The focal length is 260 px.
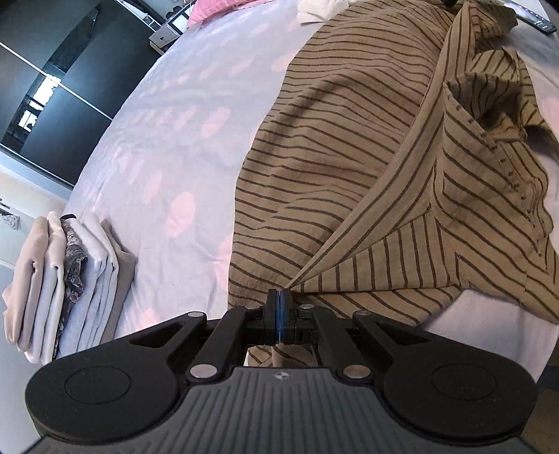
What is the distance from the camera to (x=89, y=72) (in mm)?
1312

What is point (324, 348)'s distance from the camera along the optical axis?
0.262 ft

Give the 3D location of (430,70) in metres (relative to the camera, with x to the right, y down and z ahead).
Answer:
(0.130, -0.147, 0.178)

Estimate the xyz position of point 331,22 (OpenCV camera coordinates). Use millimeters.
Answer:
(54, -253, 238)

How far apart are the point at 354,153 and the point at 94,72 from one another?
225.5 cm

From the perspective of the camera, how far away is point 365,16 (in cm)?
21.4

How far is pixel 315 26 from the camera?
401 mm

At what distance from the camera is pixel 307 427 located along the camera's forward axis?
0.137ft

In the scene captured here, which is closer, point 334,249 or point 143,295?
point 334,249

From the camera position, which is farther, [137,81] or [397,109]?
[137,81]

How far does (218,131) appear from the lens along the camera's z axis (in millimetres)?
406

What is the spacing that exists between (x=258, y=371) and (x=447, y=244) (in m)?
0.148

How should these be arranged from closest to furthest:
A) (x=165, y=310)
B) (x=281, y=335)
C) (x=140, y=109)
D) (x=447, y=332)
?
(x=281, y=335)
(x=447, y=332)
(x=165, y=310)
(x=140, y=109)

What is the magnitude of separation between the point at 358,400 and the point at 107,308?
42.7cm

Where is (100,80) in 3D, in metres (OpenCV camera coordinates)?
(-1.448, -1.199, 1.407)

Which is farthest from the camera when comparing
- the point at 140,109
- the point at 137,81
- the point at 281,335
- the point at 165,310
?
the point at 137,81

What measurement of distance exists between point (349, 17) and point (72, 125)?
2.171 m

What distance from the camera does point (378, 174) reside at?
0.192 m

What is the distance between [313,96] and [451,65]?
138 mm

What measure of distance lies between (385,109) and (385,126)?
18 mm

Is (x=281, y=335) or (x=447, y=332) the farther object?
(x=447, y=332)

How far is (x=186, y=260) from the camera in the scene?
1.061 feet

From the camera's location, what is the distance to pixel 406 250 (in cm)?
15.9
